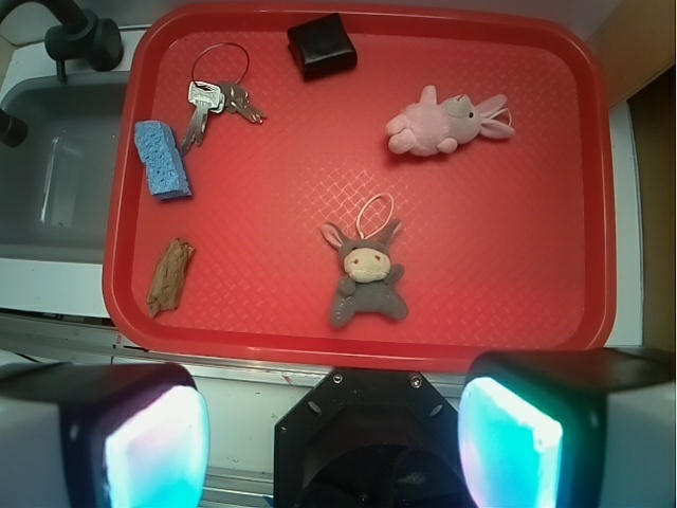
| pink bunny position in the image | (x=444, y=124) |
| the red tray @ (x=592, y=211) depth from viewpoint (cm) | 27.1 |
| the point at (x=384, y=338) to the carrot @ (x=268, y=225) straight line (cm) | can't see any carrot |
